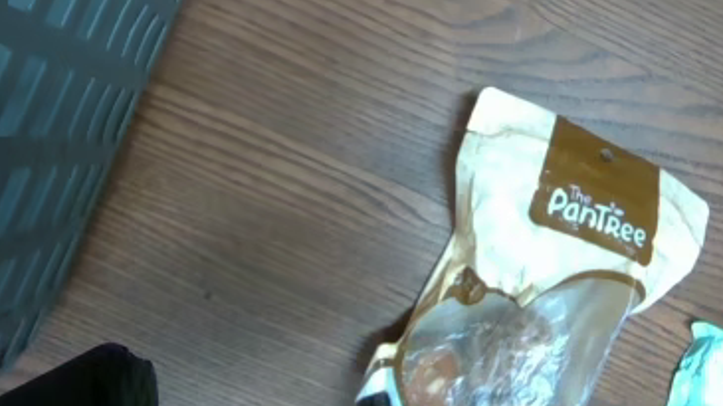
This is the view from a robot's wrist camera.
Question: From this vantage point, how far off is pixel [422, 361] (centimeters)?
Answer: Depth: 34.7 centimetres.

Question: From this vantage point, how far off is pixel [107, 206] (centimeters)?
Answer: Depth: 37.2 centimetres.

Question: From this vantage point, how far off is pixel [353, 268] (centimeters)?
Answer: Depth: 37.2 centimetres.

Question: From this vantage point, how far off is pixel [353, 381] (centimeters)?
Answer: Depth: 37.5 centimetres.

